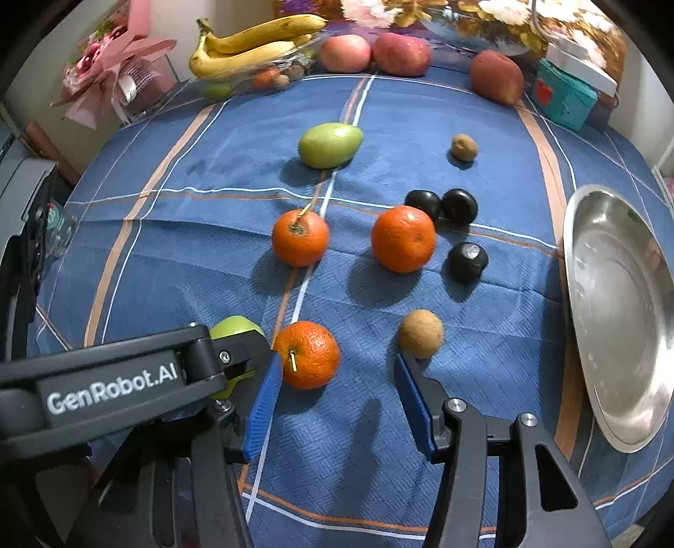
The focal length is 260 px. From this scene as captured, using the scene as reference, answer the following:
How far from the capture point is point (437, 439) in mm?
61

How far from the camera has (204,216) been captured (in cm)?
19.8

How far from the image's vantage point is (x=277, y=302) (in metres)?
0.163

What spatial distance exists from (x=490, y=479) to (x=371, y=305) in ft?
0.457

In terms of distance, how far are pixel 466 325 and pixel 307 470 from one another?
5.07 inches

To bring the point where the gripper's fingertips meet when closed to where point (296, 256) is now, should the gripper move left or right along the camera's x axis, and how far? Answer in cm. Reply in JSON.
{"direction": "left", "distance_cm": 2.5}

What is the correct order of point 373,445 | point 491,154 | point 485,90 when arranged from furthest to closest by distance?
1. point 485,90
2. point 491,154
3. point 373,445

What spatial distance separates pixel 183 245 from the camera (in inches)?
7.57

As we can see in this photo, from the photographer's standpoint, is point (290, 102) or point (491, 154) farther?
point (290, 102)

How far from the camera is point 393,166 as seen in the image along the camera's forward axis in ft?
0.625

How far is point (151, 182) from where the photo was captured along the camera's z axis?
237 mm

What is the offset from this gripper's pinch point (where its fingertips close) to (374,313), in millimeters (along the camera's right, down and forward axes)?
(22, -22, 24)

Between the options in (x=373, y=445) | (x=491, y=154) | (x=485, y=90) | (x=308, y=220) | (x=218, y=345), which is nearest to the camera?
(x=218, y=345)

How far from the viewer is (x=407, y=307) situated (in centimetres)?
15.2

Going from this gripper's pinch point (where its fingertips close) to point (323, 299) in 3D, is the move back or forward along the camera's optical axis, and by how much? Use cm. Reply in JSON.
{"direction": "forward", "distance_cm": 3.1}

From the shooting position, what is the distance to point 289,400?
14.0cm

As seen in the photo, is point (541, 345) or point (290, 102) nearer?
point (541, 345)

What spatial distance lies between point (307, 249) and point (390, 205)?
72mm

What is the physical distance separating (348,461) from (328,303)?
0.097 m

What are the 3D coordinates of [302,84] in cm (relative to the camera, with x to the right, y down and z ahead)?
(-4.5, -27.4, 26.3)

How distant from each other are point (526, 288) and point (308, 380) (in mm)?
153

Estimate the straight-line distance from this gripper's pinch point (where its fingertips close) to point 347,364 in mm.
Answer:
18

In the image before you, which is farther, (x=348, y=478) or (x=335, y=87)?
(x=335, y=87)

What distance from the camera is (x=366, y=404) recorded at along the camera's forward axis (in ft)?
0.444

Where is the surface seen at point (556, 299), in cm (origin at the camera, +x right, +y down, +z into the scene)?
(15.9, 0.7, 13.6)

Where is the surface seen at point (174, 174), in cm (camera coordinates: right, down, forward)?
(-18.4, -13.1, 23.1)

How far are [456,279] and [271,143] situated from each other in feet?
0.675
